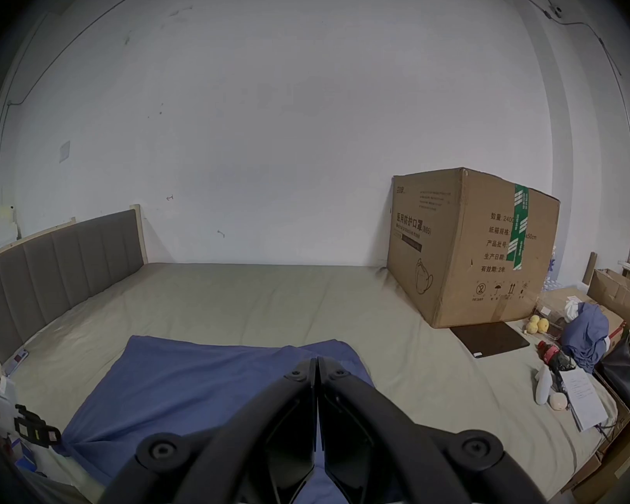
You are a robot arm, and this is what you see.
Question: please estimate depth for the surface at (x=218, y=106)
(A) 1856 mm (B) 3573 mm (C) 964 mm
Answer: (C) 964 mm

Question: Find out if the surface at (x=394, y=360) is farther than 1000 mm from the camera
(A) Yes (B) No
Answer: (B) No

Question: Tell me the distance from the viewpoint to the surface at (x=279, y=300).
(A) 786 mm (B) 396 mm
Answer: (A) 786 mm

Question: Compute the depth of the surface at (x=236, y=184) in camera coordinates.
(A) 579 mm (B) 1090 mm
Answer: (B) 1090 mm

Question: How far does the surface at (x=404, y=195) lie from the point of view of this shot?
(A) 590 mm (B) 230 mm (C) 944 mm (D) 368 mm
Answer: (C) 944 mm

